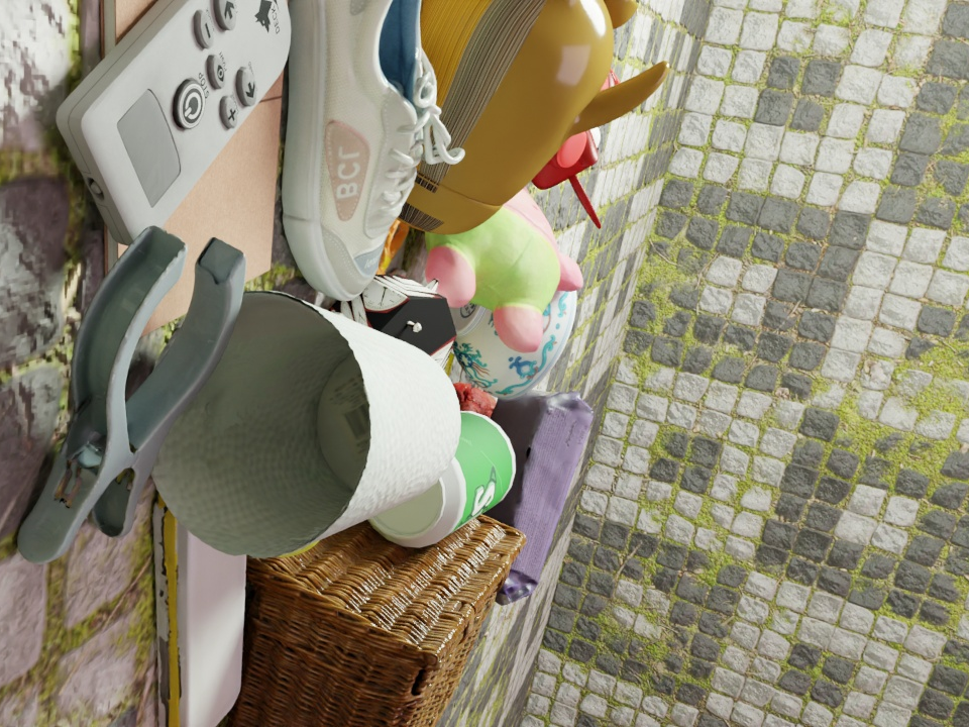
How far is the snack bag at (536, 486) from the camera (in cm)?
86.9
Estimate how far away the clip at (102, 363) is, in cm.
41.0
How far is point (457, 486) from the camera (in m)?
0.69
